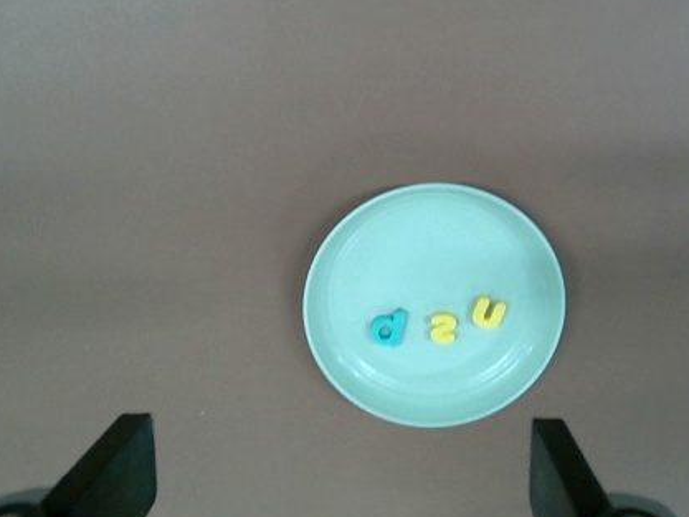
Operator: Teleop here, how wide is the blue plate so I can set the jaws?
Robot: Approx. 0.196 m
